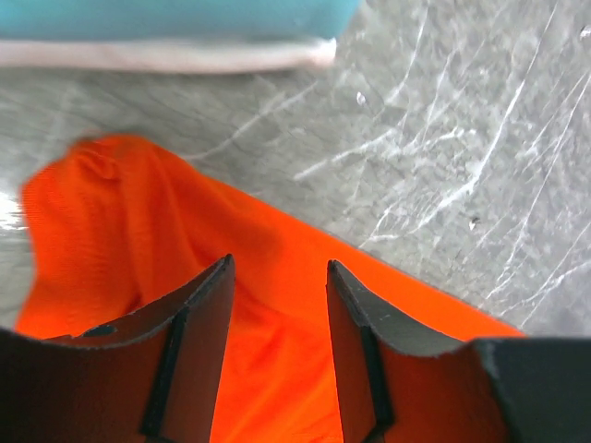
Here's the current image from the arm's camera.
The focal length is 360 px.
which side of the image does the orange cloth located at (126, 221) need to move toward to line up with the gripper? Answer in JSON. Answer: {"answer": "right"}
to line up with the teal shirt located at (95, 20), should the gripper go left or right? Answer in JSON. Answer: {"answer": "left"}
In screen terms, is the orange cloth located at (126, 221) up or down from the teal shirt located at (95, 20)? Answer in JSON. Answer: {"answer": "down"}
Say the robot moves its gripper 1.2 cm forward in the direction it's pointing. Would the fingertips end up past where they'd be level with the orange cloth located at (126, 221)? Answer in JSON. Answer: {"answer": false}
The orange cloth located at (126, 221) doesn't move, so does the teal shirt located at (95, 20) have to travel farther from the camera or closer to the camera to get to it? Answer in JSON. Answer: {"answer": "farther"}
